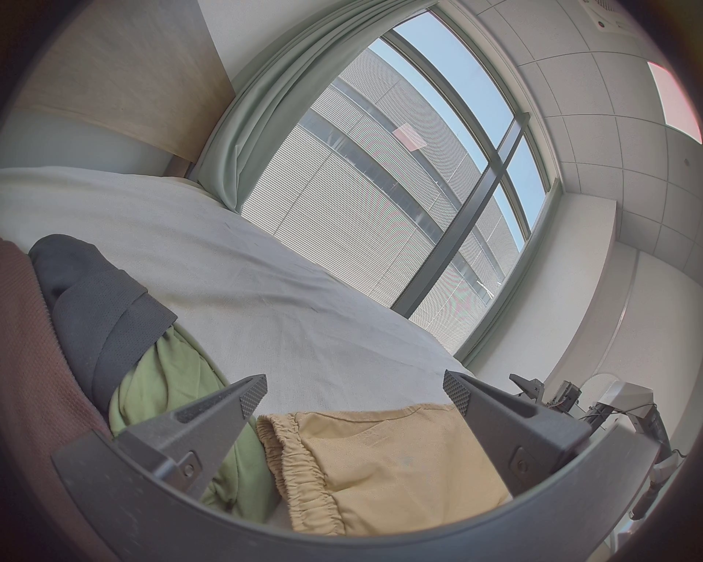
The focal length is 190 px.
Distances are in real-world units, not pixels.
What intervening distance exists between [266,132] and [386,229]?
896 mm

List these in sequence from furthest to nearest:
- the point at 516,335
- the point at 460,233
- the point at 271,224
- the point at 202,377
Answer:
the point at 516,335 → the point at 460,233 → the point at 271,224 → the point at 202,377

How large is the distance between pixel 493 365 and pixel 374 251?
170.7 cm

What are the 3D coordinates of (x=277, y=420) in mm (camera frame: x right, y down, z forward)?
(-55, 104, 116)

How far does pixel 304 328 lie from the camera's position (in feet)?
1.090

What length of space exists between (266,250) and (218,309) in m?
0.420

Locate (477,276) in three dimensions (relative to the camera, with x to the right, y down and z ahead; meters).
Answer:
(1.178, -0.044, 1.567)

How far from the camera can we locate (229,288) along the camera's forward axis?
270 millimetres

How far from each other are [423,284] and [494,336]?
1.176 metres

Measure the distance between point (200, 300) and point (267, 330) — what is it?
0.331 feet

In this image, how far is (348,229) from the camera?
1135mm

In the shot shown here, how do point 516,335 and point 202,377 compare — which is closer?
point 202,377

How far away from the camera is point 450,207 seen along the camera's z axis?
4.468 feet

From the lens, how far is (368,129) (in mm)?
952

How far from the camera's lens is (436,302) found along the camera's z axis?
4.894 feet

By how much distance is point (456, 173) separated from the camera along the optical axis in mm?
1269

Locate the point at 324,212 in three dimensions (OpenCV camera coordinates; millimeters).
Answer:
(-150, -395, 1047)

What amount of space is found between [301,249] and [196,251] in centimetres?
80.4

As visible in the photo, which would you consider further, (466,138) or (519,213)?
(519,213)

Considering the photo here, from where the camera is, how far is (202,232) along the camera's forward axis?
36.0 cm

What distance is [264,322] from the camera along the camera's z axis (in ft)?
0.876

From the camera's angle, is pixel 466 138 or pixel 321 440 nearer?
pixel 321 440

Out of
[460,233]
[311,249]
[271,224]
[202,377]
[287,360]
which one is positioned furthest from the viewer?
[460,233]
